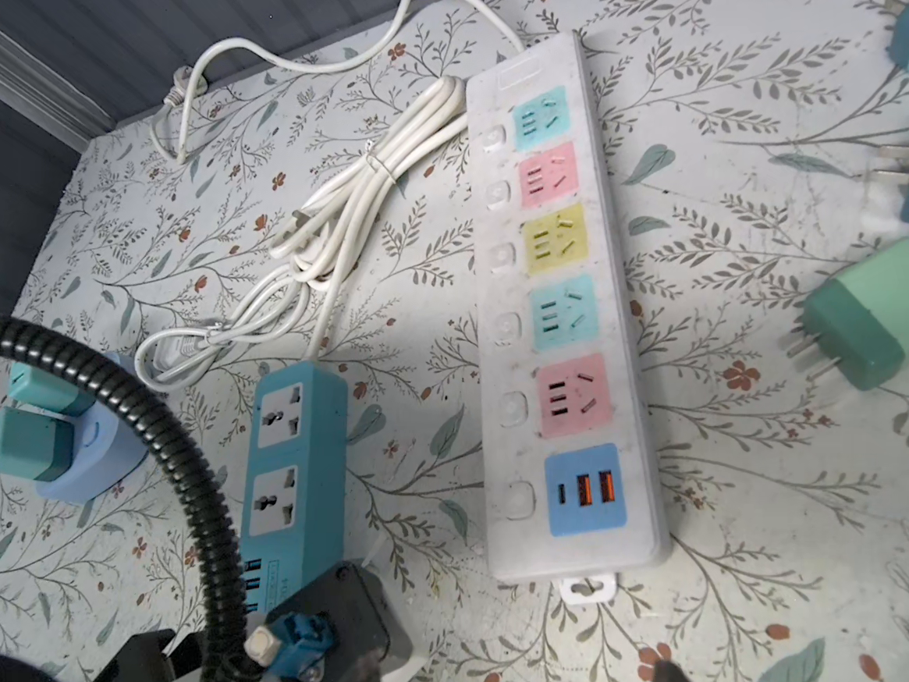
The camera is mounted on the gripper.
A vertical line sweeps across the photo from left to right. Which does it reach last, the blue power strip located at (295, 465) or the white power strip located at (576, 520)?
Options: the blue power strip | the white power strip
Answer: the white power strip
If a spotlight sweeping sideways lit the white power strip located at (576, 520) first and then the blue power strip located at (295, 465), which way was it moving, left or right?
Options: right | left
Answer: left
